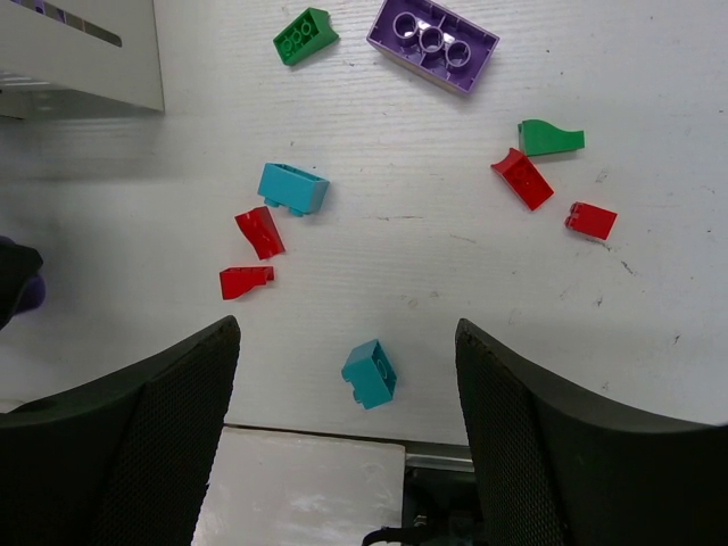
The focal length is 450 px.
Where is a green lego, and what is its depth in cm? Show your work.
Pixel: (309, 33)
Endpoints: (277, 50), (327, 21)
Size in pixels = √((327 - 277)² + (50 - 21)²) = 58 px
True size ≈ 3.5 cm
Depth = focal length × true size / size in pixels = 450 × 3.5 / 58 = 27.2 cm
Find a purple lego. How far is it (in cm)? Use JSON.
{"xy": [421, 34], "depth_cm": 23.7}
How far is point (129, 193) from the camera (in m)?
0.308
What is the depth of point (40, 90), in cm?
29.4
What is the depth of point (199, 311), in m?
0.318
